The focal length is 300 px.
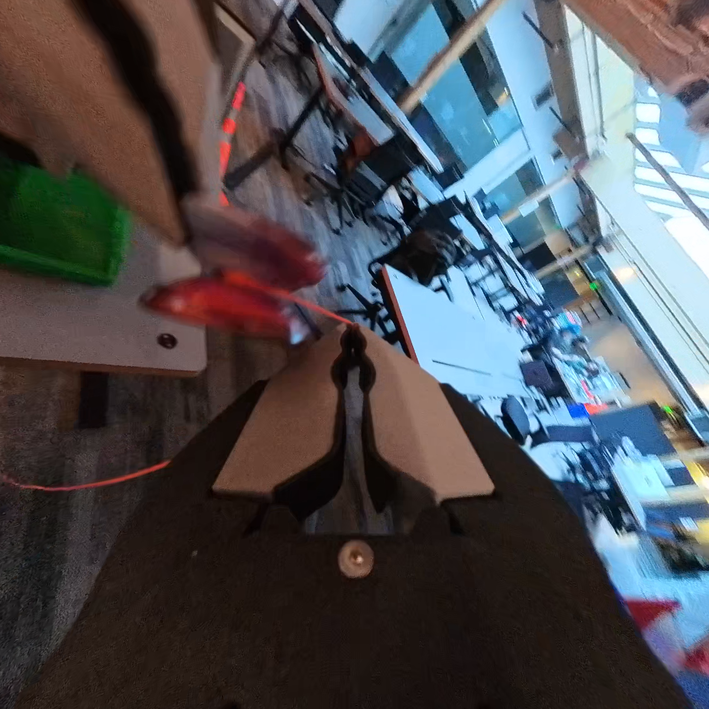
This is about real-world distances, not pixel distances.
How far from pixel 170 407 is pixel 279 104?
377.2 centimetres

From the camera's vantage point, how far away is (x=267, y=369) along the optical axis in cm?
170.6

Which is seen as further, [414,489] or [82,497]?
[82,497]

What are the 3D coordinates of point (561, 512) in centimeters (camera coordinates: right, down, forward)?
(4.2, 3.2, 6.1)

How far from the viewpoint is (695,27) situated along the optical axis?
280.5 cm

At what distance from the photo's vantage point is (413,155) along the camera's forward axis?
254.1 centimetres

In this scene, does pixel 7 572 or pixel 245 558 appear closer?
pixel 245 558

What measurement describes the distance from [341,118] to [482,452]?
5.955 metres

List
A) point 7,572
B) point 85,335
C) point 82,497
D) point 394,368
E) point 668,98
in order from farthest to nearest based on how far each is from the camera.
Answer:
point 668,98
point 82,497
point 7,572
point 85,335
point 394,368

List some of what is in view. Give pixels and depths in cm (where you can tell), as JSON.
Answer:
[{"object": "green bin", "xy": [57, 222], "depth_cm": 55.9}, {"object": "thin red string", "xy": [329, 313]}, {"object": "yoyo", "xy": [230, 291], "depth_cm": 9.4}]

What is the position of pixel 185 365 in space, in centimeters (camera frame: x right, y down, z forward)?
(-35.1, 2.3, 61.8)

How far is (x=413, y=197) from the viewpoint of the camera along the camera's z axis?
3714 mm

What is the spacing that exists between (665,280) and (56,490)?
7.496 meters

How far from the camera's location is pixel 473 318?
2.570m

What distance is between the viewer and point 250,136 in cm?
267.0

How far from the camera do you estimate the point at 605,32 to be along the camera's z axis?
329.6 centimetres

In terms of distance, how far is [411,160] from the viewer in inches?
101.22
